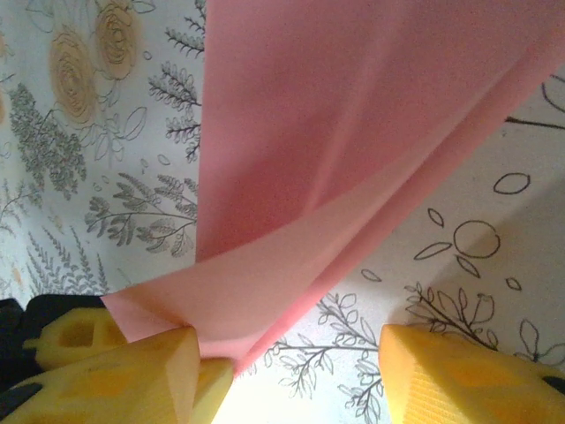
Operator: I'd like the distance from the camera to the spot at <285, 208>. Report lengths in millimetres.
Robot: 100
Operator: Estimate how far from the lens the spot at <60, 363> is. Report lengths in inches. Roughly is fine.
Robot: 4
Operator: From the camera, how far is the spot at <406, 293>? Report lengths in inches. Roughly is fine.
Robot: 3
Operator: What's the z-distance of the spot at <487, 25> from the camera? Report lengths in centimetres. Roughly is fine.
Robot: 6
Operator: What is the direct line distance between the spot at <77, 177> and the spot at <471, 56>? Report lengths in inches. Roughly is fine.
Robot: 7
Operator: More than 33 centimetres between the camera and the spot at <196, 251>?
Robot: No
